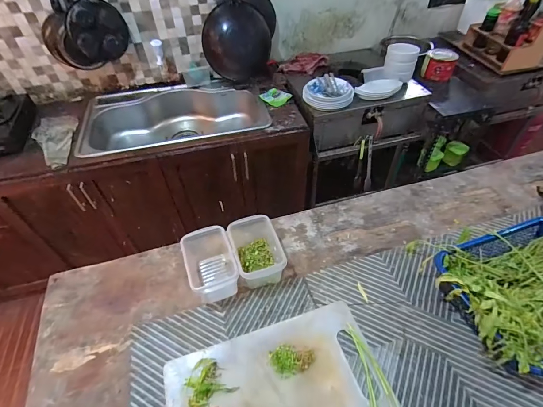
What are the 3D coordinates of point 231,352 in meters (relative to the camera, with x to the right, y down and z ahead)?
(-0.082, 0.303, 0.623)

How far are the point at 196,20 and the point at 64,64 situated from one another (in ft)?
2.188

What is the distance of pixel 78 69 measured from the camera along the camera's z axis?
4.823 ft

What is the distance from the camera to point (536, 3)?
4.353 feet

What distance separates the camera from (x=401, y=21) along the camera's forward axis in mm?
1731

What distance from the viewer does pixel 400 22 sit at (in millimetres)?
1732

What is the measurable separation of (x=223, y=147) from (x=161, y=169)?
29.9cm

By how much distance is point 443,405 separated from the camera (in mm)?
550

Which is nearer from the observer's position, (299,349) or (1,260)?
(299,349)

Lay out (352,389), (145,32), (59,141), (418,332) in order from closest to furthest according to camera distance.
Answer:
(352,389)
(418,332)
(59,141)
(145,32)

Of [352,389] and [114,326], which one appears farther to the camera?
[114,326]

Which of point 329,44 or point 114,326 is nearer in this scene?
point 114,326

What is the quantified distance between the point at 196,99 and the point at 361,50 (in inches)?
38.36

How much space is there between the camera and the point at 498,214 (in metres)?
0.836

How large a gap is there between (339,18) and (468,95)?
0.790 meters

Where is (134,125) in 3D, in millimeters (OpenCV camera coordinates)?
(-716, -407, 1604)

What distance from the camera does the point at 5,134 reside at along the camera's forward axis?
4.192 feet

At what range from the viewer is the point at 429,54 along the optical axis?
5.119ft

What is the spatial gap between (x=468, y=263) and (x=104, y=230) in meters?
1.546

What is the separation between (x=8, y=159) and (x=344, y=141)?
1.492 meters

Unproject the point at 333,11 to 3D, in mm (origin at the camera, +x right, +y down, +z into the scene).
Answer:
(328, -1015, 1622)

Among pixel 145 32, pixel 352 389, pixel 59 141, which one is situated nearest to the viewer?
pixel 352 389

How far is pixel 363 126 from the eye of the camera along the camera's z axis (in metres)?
1.437
